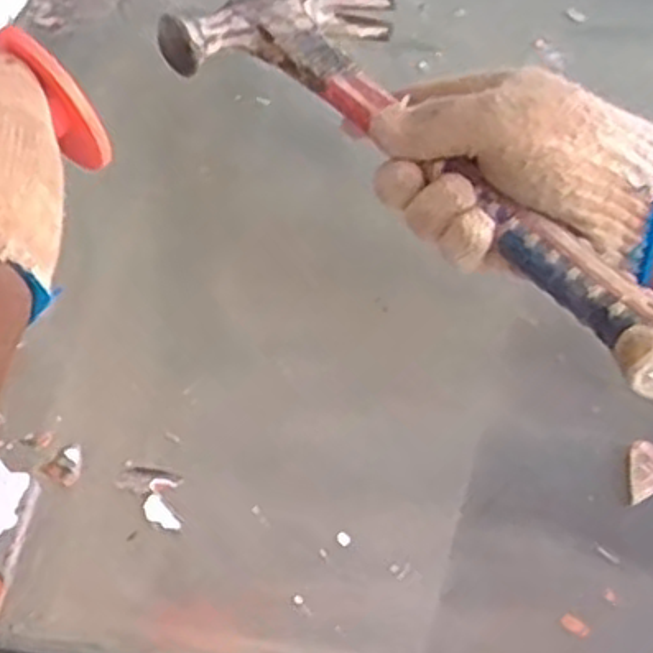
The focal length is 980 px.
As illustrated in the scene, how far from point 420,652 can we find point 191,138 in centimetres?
36.3

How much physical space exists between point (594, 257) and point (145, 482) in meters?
0.207

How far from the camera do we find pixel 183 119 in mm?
624

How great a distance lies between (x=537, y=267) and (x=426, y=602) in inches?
5.66

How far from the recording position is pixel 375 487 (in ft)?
1.380

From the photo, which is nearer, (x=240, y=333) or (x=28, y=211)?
(x=28, y=211)

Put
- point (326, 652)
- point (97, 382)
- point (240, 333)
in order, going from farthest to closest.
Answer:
point (240, 333)
point (97, 382)
point (326, 652)

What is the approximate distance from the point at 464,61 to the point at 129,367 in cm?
37.2

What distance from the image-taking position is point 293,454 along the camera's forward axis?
429 millimetres

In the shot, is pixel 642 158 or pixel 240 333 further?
pixel 240 333

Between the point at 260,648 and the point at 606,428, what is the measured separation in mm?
190

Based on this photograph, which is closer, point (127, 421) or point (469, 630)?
point (469, 630)

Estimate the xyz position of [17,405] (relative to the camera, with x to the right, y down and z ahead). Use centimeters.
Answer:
(-13.7, 3.5, 42.7)

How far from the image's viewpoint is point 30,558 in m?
0.371

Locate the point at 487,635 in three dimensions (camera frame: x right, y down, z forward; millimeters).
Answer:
(61, 117, 375)

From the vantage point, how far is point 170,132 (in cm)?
61.3

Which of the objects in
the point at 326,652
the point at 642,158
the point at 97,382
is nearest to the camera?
the point at 326,652

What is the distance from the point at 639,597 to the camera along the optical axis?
0.390 m

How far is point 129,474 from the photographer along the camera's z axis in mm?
408

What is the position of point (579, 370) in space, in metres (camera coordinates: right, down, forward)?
(0.120, 0.021, 0.476)

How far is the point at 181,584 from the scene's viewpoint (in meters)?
0.375

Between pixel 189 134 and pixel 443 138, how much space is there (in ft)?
0.751

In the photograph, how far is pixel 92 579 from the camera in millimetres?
373
